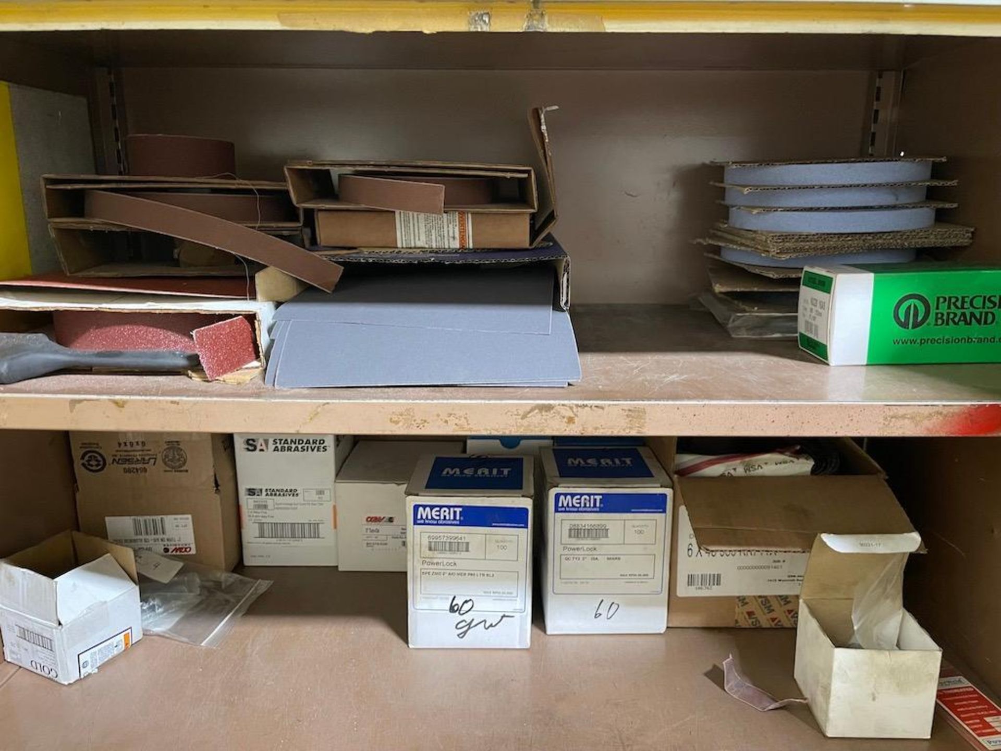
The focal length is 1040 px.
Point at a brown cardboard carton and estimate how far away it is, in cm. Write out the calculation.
Position in the image: (762, 538)
Edges: (668, 605), (880, 469)
Size in pixels = √((880 - 668)² + (605 - 469)²) = 252 px
Actual size ≈ 23.5 cm
Depth = focal length · actual size / size in pixels = 1040 · 23.5 / 252 = 97.0 cm
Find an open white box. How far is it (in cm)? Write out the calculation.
Position in the image: (861, 672)
Edges: (839, 536), (881, 736)
Size in pixels = √((881 - 839)² + (736 - 536)²) = 204 px
Actual size ≈ 17.4 cm
Depth = focal length · actual size / size in pixels = 1040 · 17.4 / 204 = 88.7 cm
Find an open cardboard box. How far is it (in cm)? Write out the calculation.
Position in the image: (427, 200)
Edges: (295, 204), (553, 198)
Size in pixels = √((553 - 295)² + (204 - 198)²) = 258 px
Actual size ≈ 22.5 cm
Depth = focal length · actual size / size in pixels = 1040 · 22.5 / 258 = 90.7 cm
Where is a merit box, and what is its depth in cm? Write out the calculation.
Position in the image: (471, 552)
Edges: (468, 646), (471, 458)
Size in pixels = √((471 - 468)² + (646 - 458)²) = 188 px
Actual size ≈ 17.8 cm
Depth = focal length · actual size / size in pixels = 1040 · 17.8 / 188 = 98.5 cm
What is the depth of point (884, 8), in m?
0.721
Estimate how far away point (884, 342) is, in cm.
85.5
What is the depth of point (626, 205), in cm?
114.7
